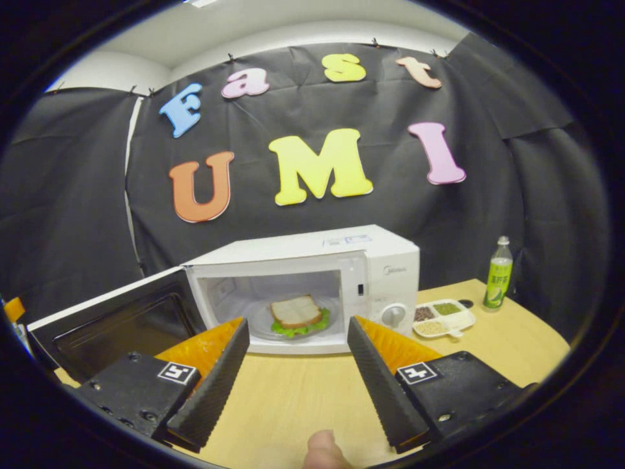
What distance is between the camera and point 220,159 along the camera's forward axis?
26.85 inches

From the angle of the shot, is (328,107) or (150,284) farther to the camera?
(328,107)

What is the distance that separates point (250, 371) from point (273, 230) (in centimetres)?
52.8

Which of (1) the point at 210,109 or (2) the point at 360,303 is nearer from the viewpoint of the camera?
(2) the point at 360,303

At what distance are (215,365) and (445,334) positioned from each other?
1.547 feet

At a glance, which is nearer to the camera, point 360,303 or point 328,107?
point 360,303

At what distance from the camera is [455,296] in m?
0.500

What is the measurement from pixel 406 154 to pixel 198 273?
2.452ft

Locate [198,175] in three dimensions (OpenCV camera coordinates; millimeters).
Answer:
(-425, -259, 678)

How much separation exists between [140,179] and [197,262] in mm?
619

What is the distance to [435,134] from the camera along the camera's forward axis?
1.951 ft

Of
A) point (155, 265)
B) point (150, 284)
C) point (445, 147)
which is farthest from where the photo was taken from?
point (155, 265)

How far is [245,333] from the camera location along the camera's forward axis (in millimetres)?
128

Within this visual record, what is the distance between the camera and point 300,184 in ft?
2.355

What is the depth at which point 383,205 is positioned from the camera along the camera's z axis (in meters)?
0.671

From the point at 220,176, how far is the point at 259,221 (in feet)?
0.814

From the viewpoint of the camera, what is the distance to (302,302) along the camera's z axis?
48.2 centimetres

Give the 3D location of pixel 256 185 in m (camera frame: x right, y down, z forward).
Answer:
(-0.196, -0.201, 0.710)

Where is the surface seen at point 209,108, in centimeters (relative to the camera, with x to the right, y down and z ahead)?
(-41.4, -60.8, 63.9)

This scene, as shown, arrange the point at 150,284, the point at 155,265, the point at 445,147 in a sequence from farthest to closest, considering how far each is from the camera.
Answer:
1. the point at 155,265
2. the point at 445,147
3. the point at 150,284

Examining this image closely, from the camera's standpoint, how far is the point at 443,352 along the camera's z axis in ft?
0.936

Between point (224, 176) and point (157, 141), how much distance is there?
16.05 inches

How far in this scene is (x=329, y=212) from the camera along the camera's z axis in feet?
2.328
